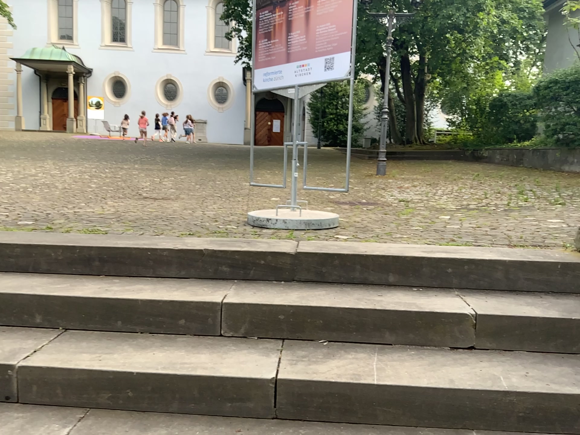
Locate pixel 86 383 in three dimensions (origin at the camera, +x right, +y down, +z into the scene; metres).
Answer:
(-0.68, 0.56, 1.65)

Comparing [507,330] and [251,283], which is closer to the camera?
[507,330]

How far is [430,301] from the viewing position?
1965mm

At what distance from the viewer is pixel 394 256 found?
2340mm

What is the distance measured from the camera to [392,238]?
267cm

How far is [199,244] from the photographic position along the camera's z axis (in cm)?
239

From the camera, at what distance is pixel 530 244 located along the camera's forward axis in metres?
2.67

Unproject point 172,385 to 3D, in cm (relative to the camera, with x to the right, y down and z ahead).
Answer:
(-38, 57, 163)

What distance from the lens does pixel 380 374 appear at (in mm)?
1662

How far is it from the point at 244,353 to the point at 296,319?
0.25m

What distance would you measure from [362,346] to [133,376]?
0.86m

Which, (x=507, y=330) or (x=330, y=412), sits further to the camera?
(x=507, y=330)

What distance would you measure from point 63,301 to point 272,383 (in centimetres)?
100

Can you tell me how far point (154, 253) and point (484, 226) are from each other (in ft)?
6.89

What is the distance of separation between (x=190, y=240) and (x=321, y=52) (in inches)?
58.6

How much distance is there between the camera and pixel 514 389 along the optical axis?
1589 mm

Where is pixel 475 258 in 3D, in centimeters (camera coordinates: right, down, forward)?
(91, 19, 232)

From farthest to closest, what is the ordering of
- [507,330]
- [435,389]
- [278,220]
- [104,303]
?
[278,220], [104,303], [507,330], [435,389]

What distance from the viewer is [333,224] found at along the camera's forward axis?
2.91 meters

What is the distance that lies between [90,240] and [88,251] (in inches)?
3.4

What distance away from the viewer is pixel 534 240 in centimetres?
276

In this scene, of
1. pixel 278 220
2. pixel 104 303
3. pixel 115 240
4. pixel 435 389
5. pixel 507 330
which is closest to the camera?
pixel 435 389

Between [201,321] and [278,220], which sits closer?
[201,321]
